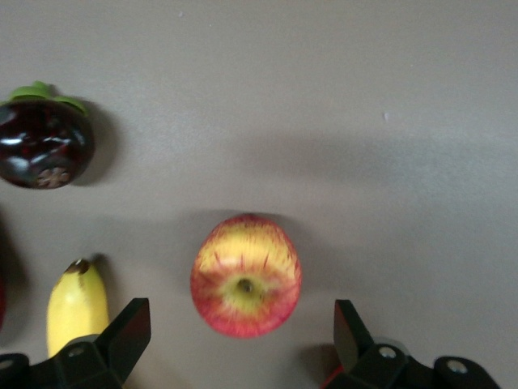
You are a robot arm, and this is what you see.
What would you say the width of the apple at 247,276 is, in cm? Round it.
7
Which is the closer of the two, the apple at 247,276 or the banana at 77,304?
apple
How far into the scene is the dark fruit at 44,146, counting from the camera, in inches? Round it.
7
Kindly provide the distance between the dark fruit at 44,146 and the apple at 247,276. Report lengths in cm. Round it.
14
